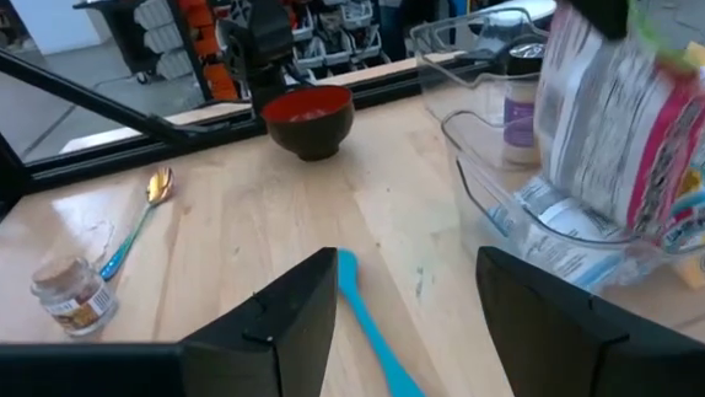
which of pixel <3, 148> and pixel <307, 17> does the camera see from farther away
pixel <307, 17>
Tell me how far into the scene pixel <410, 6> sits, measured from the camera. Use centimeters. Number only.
231.5
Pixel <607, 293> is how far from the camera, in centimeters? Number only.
27.1
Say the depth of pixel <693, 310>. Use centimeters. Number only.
24.8
